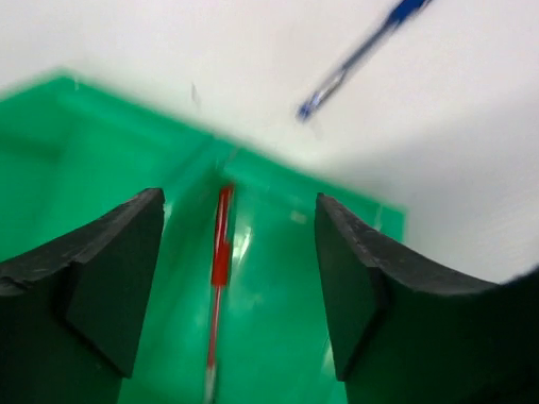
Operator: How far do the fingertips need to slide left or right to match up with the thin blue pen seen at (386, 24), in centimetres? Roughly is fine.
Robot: Right by 9 centimetres
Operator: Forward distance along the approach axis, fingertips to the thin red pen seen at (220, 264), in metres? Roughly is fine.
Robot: 0.03 metres
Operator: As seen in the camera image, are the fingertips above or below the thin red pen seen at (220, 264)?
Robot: Above
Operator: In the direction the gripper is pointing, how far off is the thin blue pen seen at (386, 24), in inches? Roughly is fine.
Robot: 6 inches
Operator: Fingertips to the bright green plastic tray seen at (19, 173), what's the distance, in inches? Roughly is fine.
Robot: 8 inches
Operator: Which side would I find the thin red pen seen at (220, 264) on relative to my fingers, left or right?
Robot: Left
